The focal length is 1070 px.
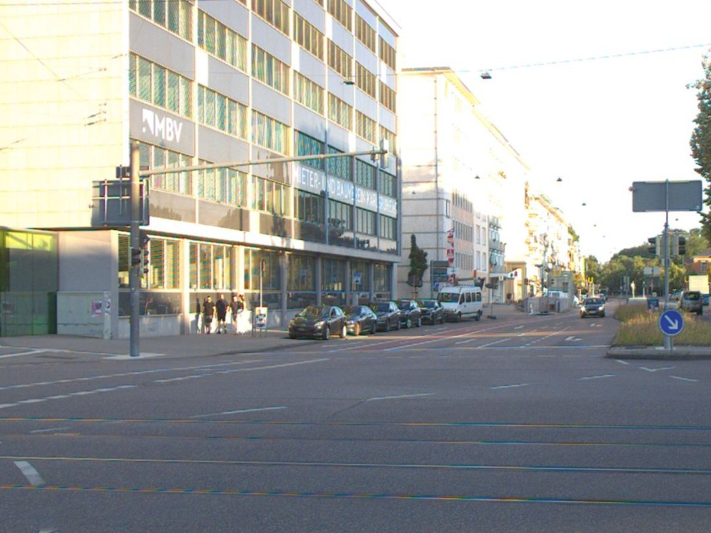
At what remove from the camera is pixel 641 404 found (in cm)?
1401

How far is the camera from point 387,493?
8.21 meters

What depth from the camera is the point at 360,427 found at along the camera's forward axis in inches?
476

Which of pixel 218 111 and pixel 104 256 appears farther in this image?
pixel 218 111

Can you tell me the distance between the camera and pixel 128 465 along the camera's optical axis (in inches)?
385

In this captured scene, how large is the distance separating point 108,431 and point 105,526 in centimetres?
546

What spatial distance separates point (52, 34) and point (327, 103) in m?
27.8

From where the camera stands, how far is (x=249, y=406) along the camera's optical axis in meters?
14.6

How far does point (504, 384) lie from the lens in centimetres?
1774

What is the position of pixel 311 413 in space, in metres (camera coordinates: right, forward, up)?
(-0.56, 13.68, -1.80)

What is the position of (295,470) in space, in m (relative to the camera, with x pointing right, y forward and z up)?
(-0.51, 9.24, -1.67)

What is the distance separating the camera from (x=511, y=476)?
874 cm

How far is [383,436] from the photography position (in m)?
11.5

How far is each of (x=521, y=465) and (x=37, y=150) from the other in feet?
122

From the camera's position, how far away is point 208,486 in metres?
8.71

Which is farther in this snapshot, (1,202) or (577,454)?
(1,202)

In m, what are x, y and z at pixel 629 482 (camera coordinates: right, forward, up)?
(2.17, 8.30, -1.64)

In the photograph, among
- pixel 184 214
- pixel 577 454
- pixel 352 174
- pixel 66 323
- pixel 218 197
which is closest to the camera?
pixel 577 454

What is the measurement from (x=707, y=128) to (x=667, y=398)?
6026cm

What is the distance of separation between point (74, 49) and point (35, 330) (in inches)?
416

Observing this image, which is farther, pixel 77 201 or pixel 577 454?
pixel 77 201

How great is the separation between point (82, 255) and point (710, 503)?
37.9m

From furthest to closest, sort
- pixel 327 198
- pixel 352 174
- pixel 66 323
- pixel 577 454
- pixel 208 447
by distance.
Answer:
pixel 352 174, pixel 327 198, pixel 66 323, pixel 208 447, pixel 577 454
